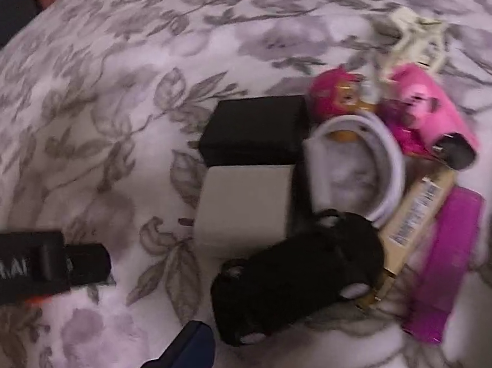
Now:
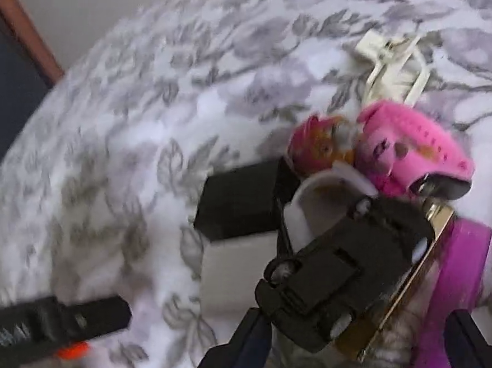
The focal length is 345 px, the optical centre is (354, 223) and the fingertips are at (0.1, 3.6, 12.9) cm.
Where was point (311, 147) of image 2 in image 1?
[334, 93]
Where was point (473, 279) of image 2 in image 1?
[468, 244]
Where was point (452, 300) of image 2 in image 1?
[448, 259]
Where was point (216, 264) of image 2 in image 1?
[218, 186]
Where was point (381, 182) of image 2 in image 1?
[402, 136]
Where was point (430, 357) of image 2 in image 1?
[427, 311]
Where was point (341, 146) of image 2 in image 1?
[365, 98]
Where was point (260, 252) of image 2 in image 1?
[267, 182]
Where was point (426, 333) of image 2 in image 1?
[423, 288]
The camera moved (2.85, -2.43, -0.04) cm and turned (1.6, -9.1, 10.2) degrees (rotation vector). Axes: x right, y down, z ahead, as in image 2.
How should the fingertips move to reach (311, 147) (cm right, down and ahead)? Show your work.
Match in image 1: (334, 93)
Lens distortion: small
With the camera's turn undone = (334, 93) rotated by (-1.6, 9.1, -10.2) degrees = (367, 105)
Shift in x = 367 - 311 = 56 px
Pixels from centre = 367 - 354 = 13 px
Depth = (focal length * move right - pixels from centre * move ahead) / shift = (345 * 2.85 - 13 * (-0.04)) / 56 = (983.25 - (-0.52)) / 56 = 983.77 / 56 = 17.6 cm
Right of the camera = (x - centre x) * depth / focal length = (311 - 354) * 17.6 / 345 = -2.2 cm
Down from the camera = (y - centre y) * depth / focal length = (147 - 223) * 17.6 / 345 = -3.9 cm
Offset = (right, down, depth) - fingertips = (-2.2, -3.9, 17.6) - (0.1, 3.6, 12.9) = (-2.3, -7.5, 4.7) cm
Between the fingers? no
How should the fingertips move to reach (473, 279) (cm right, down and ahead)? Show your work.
Match in image 1: (468, 244)
Lens distortion: small
With the camera's turn undone = (468, 244) rotated by (-1.6, 9.1, -10.2) degrees = (536, 228)
Shift in x = 536 - 473 = 63 px
Pixels from centre = 536 - 354 = 182 px
Depth = (focal length * move right - pixels from centre * move ahead) / shift = (345 * 2.85 - 182 * (-0.04)) / 63 = (983.25 - (-7.28)) / 63 = 990.53 / 63 = 15.7 cm
Right of the camera: about 5.7 cm
Down from the camera: about 2.7 cm
Offset = (right, down, depth) - fingertips = (5.7, 2.7, 15.7) - (0.1, 3.6, 12.9) = (5.6, -0.9, 2.8) cm
Between the fingers? no
